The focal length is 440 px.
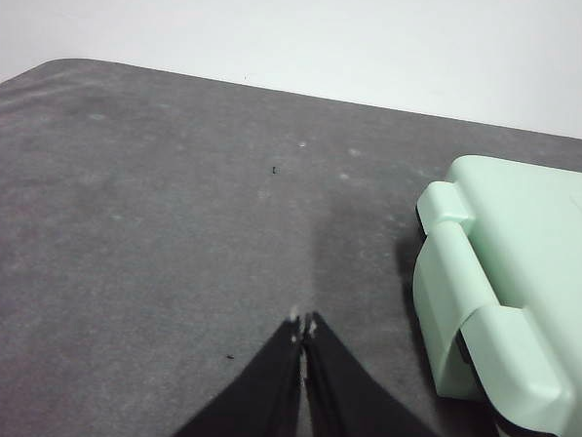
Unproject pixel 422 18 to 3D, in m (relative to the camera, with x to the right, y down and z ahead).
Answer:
(0.187, -0.285, 0.631)

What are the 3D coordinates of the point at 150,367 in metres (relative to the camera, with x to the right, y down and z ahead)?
(-0.076, 0.081, 0.244)

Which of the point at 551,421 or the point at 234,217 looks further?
the point at 234,217

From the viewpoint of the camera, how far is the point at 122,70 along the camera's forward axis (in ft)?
2.168

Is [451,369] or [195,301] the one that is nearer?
[451,369]

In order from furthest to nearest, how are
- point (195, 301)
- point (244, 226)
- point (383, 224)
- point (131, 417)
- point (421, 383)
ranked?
point (383, 224)
point (244, 226)
point (195, 301)
point (421, 383)
point (131, 417)

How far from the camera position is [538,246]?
0.773ft

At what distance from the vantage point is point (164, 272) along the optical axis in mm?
308

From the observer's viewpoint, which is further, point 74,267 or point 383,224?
point 383,224

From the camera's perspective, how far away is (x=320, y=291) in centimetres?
31.4

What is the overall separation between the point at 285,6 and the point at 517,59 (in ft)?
1.154

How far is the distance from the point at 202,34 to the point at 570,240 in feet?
1.890

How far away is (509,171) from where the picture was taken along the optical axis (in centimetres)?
31.8

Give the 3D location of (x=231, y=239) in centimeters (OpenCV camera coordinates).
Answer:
(-4.7, 1.7, 35.1)

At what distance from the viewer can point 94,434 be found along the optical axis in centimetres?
21.0

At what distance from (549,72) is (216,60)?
0.503m

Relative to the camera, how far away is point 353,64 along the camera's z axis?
2.202 feet

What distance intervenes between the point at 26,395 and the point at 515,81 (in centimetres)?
71.9

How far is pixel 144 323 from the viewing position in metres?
0.268

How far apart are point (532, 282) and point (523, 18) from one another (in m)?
0.559

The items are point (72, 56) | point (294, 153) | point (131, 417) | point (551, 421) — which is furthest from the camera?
point (72, 56)

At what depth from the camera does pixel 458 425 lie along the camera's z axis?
9.40 inches
